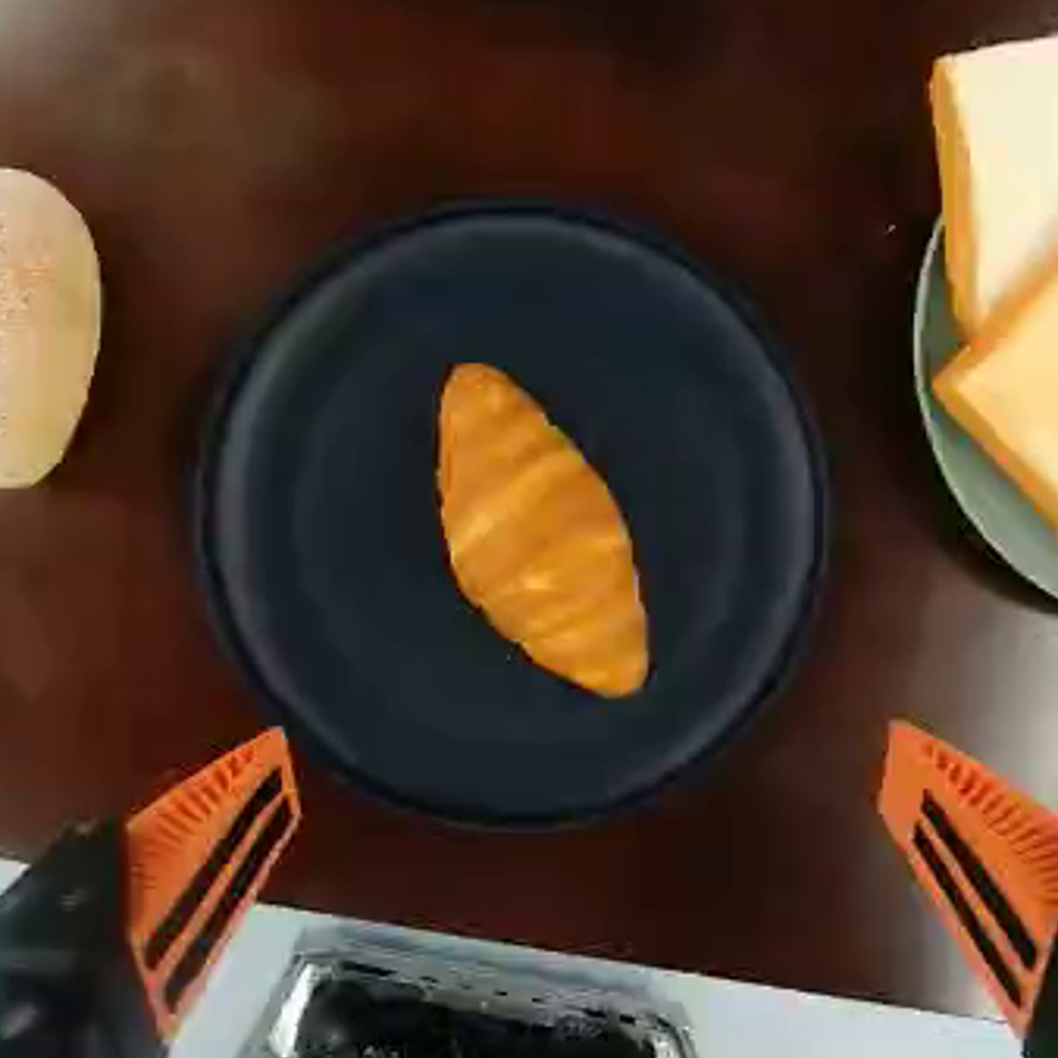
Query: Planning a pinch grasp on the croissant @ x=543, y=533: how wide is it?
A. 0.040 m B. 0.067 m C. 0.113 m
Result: B
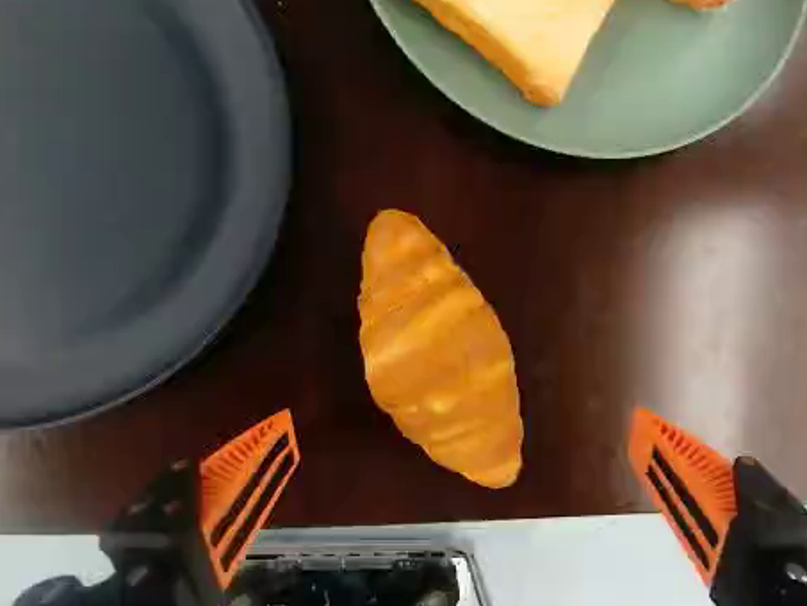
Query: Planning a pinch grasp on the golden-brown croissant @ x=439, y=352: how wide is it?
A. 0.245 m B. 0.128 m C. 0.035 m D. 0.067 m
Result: D
